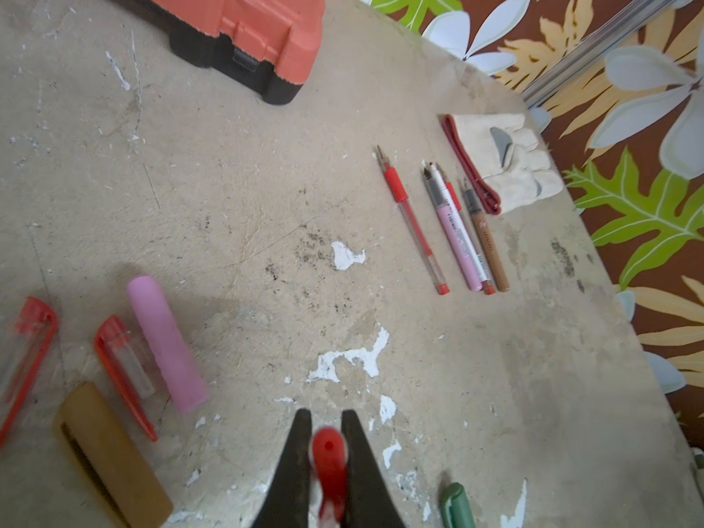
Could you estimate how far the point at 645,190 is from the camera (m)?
0.562 m

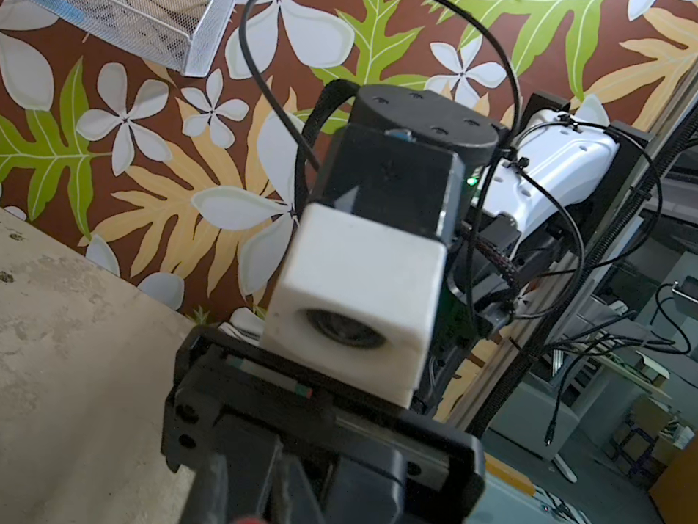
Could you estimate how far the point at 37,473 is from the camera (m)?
0.333 m

